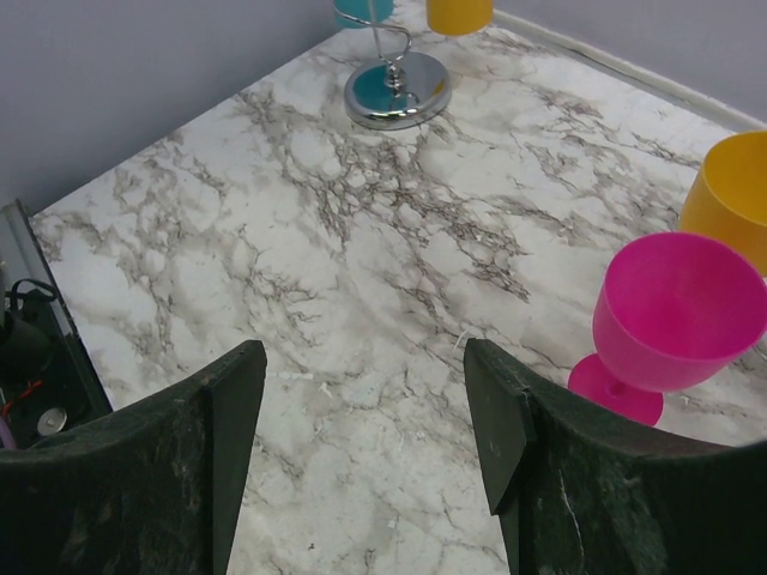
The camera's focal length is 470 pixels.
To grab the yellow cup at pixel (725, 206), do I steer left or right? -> right
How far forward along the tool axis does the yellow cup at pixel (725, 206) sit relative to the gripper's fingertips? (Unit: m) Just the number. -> 0.134
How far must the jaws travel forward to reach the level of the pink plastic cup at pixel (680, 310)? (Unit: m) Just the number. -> 0.103
